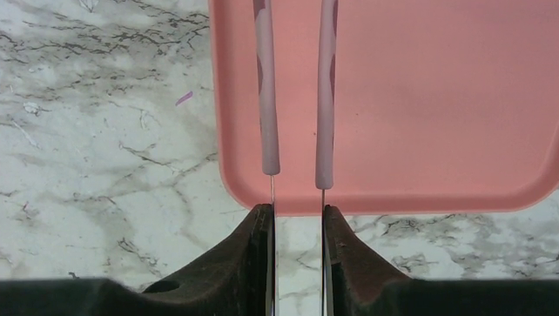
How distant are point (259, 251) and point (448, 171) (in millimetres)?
183

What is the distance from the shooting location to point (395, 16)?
197mm

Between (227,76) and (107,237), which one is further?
(107,237)

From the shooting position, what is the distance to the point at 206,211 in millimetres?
251

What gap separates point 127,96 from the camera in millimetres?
217

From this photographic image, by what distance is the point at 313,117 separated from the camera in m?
0.22

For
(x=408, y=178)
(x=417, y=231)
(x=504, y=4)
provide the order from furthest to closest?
(x=417, y=231) → (x=408, y=178) → (x=504, y=4)

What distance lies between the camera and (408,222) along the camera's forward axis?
10.19 inches

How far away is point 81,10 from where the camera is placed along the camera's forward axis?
19.8cm

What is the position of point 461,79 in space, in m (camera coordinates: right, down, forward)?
(0.106, -0.046, 0.212)

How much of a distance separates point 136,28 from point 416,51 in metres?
0.15

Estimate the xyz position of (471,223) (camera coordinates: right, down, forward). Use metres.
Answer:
(0.139, 0.047, 0.261)

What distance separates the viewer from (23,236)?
0.26 meters

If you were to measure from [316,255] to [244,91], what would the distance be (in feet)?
0.42

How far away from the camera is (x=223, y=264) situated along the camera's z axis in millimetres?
88

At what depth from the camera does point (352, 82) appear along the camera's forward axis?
0.21m

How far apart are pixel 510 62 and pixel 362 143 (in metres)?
0.10

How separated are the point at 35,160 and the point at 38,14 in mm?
84

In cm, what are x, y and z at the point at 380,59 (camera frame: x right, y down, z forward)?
(5.7, -5.5, 20.7)

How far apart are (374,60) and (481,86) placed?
6.7 cm

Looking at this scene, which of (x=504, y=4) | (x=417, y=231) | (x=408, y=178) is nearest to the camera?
(x=504, y=4)

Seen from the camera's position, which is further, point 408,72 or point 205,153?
point 205,153

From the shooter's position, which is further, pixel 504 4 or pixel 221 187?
pixel 221 187
